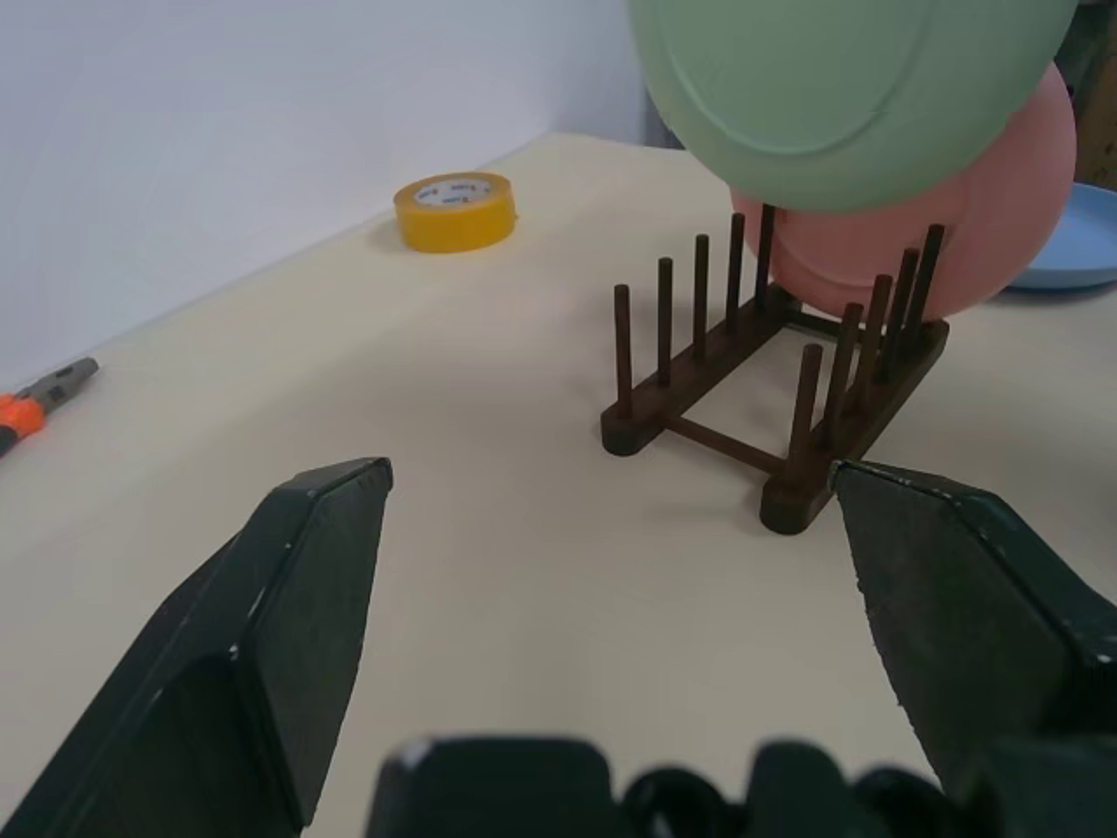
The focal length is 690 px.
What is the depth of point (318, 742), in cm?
7.2
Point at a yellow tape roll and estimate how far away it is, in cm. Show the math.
Pixel: (454, 210)
Edge pixels: (397, 218), (513, 206)
Span in pixels = sqrt((513 - 397)^2 + (218 - 206)^2) = 117 px
Actual span ≈ 10.2 cm
Depth = focal length * actual span / span in pixels = 690 * 10.2 / 117 = 60.2 cm
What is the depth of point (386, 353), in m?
0.466
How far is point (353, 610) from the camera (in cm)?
8.5
